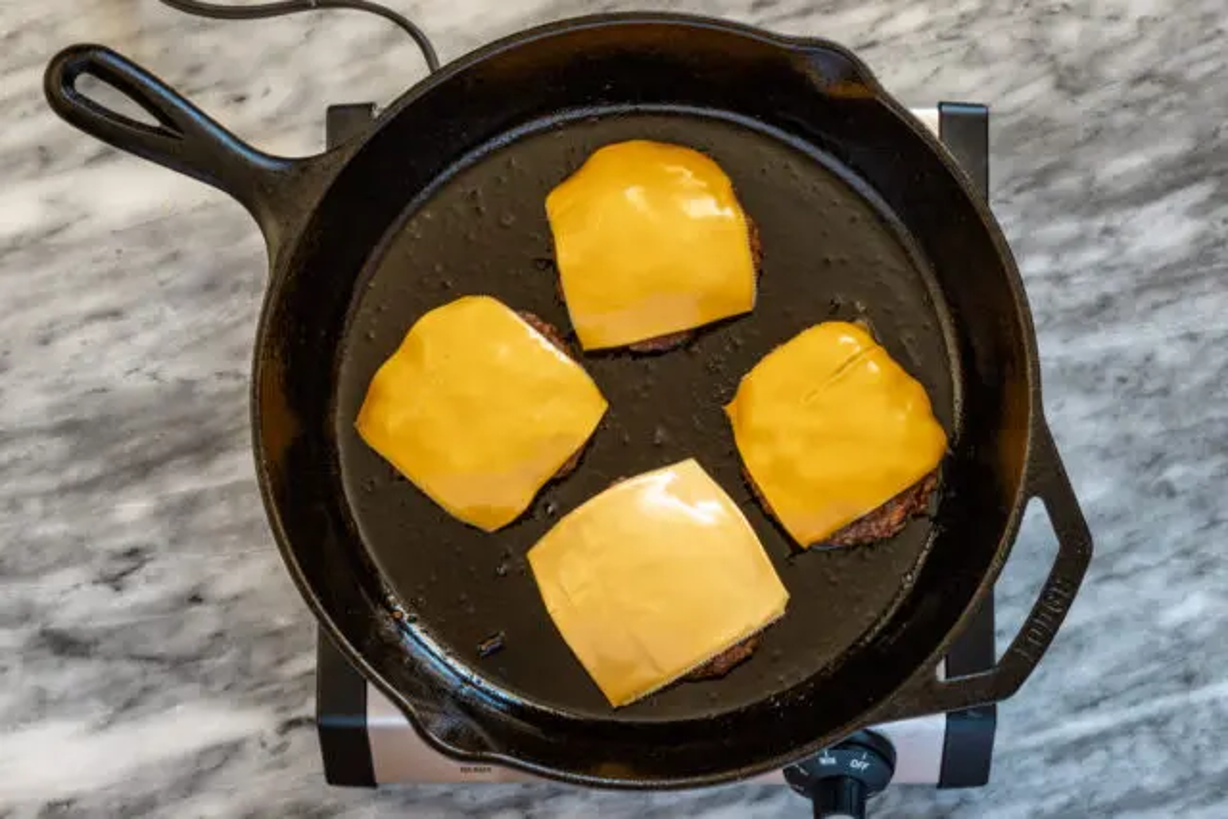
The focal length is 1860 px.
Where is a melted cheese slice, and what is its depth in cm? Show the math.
Position in the image: (655, 580)
Edges: (551, 616), (758, 541)
Span in the image = √((758 - 551)² + (616 - 541)²) = 220 px
Real span ≈ 8.8 cm
Depth = focal length · real span / span in the image = 1860 · 8.8 / 220 = 74.4 cm
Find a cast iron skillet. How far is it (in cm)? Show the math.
Position in the image: (492, 238)
Edges: (47, 93), (1067, 599)
Span in the image = √((1067 - 47)² + (599 - 93)²) = 1139 px
Real span ≈ 47.1 cm
Depth = focal length · real span / span in the image = 1860 · 47.1 / 1139 = 76.9 cm
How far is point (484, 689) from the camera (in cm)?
77.0
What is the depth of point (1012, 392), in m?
0.754
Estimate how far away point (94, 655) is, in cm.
79.4
